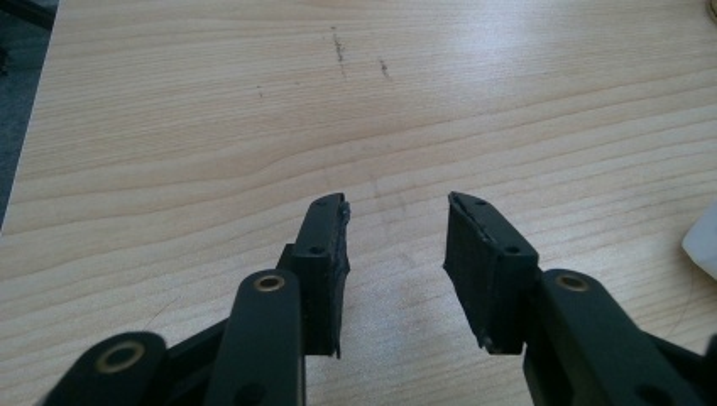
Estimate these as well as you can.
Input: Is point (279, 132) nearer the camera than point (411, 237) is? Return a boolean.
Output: False
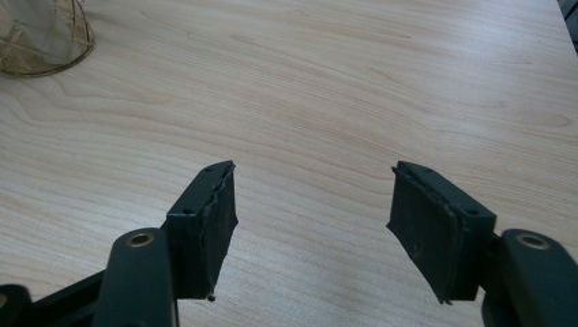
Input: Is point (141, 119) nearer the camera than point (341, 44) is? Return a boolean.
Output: True
